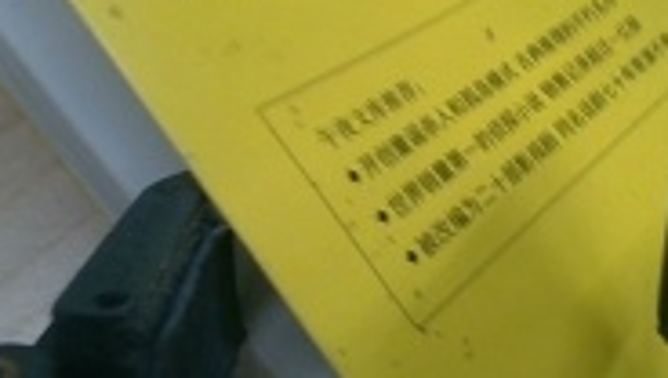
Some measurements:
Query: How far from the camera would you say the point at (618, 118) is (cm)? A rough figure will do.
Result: 12 centimeters
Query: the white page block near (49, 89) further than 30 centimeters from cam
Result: no
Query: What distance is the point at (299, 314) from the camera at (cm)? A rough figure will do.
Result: 9 centimeters
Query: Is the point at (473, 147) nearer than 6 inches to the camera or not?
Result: yes
